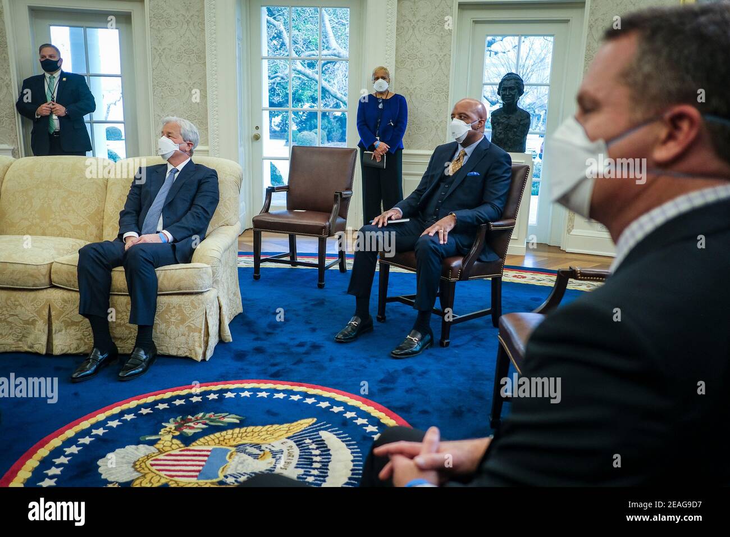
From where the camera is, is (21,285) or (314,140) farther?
(314,140)

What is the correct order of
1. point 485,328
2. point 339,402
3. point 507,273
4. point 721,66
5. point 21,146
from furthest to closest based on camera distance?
point 21,146, point 507,273, point 485,328, point 339,402, point 721,66

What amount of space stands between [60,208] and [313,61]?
11.1ft

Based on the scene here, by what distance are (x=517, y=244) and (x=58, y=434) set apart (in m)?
4.17

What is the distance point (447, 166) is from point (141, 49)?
389cm

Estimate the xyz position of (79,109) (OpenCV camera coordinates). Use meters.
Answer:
(-2.51, -1.40, 5.20)

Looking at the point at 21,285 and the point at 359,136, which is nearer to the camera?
the point at 21,285

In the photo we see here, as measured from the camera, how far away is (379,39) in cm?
548

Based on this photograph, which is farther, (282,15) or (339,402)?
(282,15)

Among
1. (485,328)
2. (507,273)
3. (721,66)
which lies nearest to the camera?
(721,66)

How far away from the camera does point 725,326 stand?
0.56 m

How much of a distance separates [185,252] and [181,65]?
345cm

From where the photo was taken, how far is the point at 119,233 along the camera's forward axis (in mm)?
2939

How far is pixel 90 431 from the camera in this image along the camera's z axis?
209 centimetres

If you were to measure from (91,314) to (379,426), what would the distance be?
1398mm

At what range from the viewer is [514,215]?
125 inches

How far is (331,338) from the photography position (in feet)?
10.1

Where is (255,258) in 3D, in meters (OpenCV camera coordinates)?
(-0.78, -0.07, 4.21)

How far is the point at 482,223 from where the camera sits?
9.88 feet

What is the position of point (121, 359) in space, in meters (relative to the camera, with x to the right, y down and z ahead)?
(-1.14, 0.42, 2.76)

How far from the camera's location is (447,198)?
10.5 feet

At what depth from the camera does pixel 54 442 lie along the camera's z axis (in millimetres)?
2006

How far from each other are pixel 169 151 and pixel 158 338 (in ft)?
3.19
